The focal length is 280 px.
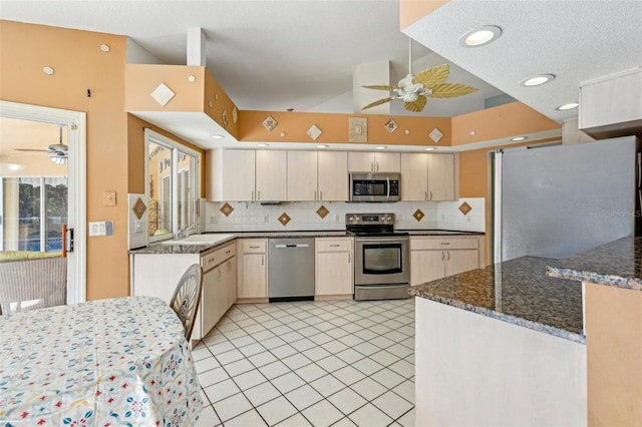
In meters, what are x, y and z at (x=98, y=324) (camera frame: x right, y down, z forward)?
(-1.02, 0.51, 1.30)

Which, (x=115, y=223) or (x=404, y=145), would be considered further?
(x=404, y=145)

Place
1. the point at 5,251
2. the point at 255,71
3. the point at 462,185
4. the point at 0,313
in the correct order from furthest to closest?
the point at 462,185
the point at 255,71
the point at 5,251
the point at 0,313

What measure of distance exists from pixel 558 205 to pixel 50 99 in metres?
3.79

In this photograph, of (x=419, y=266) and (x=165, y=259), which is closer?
(x=165, y=259)

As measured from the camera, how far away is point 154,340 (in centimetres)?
114

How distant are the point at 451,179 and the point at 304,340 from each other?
3281 millimetres

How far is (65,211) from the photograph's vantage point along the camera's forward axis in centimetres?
240

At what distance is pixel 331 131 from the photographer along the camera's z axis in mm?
3699

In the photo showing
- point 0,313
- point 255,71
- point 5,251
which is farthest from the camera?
point 255,71

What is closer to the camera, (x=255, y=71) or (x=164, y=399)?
(x=164, y=399)

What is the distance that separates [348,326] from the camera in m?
3.04

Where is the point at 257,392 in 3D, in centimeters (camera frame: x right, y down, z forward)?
(-44, 124, 196)

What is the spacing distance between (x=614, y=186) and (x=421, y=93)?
147cm

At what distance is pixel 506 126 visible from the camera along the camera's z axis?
11.3 feet

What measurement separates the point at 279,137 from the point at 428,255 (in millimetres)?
2645

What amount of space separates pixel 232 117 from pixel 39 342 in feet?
8.85

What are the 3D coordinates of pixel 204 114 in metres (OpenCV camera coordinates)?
(-1.05, -0.89, 2.53)

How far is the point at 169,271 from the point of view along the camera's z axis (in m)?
2.55

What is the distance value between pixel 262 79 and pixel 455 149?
116 inches

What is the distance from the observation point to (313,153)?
411 centimetres

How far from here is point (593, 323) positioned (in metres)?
0.84

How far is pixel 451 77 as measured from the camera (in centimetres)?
424
